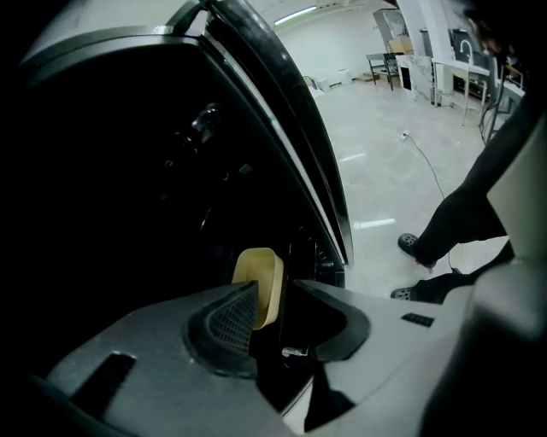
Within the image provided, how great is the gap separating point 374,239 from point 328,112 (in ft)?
6.25

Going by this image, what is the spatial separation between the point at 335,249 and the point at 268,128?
0.47 metres

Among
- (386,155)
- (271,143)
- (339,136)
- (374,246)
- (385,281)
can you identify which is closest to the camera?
(271,143)

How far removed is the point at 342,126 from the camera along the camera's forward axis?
1.62 metres

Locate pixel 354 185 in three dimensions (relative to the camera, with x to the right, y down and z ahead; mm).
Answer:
(734, -300, 1064)

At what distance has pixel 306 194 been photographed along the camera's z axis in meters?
0.23

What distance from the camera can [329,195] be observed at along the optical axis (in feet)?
0.83

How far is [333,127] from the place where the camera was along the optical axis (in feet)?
5.65

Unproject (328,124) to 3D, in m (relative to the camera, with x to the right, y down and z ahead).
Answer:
(0.855, -1.494, 1.695)

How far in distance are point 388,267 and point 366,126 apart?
185.2cm

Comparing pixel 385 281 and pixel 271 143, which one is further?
pixel 385 281

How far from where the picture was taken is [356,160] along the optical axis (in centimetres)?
118.8

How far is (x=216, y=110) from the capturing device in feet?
0.38

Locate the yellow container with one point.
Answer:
[261,286]

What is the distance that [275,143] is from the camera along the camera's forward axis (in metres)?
0.16

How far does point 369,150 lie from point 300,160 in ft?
5.09

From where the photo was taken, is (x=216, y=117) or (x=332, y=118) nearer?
(x=216, y=117)

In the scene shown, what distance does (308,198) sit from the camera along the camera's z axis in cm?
23.6
